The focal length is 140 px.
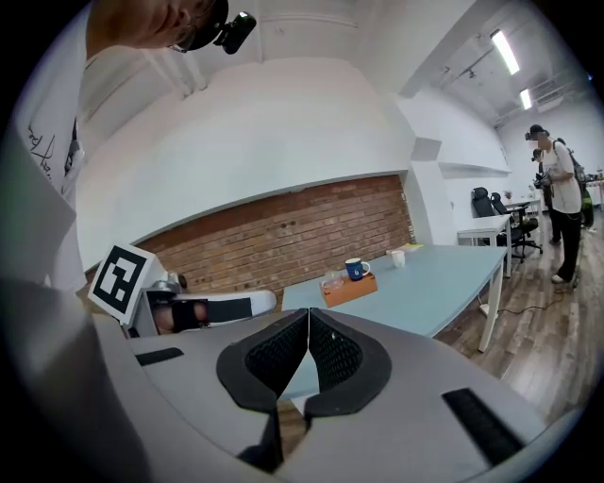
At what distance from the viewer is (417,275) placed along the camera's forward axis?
0.58 m

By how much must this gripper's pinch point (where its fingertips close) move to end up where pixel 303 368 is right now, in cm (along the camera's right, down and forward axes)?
(-0.6, 27.2, 18.7)

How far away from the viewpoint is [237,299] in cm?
12.2

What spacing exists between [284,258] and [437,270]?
92.3cm

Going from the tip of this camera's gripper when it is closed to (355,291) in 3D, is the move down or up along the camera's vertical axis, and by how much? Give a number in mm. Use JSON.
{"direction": "down", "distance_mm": 167}

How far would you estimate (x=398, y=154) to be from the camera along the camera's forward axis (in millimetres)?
987

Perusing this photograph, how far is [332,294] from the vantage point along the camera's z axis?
57.6cm

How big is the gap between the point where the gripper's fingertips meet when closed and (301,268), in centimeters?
93.2

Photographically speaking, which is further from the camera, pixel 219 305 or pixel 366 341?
pixel 219 305

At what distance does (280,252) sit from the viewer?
101.0 cm

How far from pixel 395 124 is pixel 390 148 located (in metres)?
0.26

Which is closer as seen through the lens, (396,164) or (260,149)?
(260,149)

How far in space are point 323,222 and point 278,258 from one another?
421 mm

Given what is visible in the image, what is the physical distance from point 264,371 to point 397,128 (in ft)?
5.14

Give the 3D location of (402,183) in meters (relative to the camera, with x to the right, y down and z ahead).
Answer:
(0.861, -0.530, 1.120)

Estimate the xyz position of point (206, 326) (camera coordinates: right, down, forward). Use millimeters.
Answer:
(-89, 75, 98)

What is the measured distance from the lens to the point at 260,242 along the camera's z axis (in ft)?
3.26

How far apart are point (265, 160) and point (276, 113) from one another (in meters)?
0.45

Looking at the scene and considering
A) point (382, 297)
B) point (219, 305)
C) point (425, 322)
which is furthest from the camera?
point (382, 297)

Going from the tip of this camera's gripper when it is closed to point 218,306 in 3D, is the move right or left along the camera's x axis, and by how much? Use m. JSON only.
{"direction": "left", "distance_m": 0.073}

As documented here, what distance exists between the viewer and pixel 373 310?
46.0 centimetres

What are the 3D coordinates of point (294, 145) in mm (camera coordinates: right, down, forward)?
(-95, -672, 893)

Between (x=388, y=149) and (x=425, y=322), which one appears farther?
(x=388, y=149)

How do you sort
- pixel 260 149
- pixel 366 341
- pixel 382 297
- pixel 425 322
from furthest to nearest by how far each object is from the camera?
1. pixel 260 149
2. pixel 382 297
3. pixel 425 322
4. pixel 366 341

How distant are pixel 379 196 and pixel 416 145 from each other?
53.4 cm

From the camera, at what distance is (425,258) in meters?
0.75

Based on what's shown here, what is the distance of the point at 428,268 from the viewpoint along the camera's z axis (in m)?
0.60
